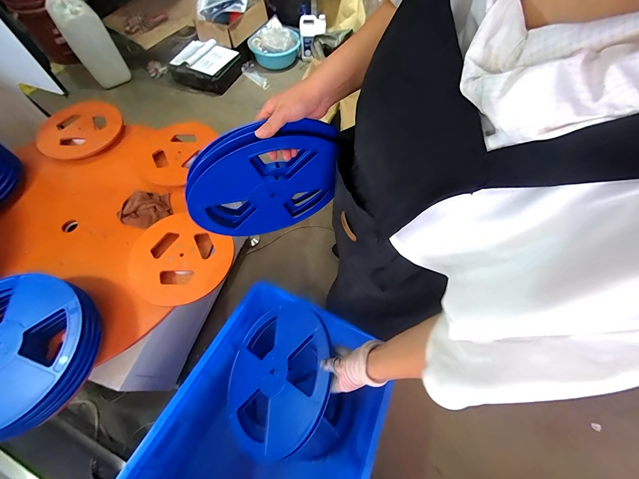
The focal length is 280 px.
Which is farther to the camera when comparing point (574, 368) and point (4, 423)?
point (4, 423)

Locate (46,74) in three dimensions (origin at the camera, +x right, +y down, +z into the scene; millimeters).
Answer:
(-891, -537, 920)

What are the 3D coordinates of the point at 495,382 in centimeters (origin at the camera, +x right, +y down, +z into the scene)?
(15.0, 12.2, 24.0)

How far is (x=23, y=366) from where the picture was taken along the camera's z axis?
1.890 feet

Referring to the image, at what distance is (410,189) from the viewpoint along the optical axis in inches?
9.54

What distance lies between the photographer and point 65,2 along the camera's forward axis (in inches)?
66.00

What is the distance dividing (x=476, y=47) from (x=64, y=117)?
141.2 cm

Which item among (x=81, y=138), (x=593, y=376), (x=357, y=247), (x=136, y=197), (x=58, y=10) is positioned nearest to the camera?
(x=593, y=376)

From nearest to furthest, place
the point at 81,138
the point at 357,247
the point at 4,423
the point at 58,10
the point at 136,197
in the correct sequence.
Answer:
the point at 357,247 < the point at 4,423 < the point at 136,197 < the point at 81,138 < the point at 58,10

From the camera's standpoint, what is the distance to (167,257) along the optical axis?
0.78m

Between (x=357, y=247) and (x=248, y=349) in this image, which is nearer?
(x=357, y=247)

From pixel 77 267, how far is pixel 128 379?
14.03 inches

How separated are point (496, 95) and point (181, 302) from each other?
0.75 metres

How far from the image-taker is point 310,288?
1228mm

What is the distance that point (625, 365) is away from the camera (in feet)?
0.54

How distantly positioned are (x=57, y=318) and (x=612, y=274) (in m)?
0.93

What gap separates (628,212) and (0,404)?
0.94 m

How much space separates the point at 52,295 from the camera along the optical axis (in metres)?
0.66

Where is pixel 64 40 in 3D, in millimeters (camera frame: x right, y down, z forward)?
(-1765, -1378, 1951)

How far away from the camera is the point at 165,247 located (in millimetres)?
797

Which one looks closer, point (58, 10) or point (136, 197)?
point (136, 197)

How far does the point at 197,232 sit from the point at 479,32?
78.8 centimetres

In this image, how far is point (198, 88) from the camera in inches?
74.62
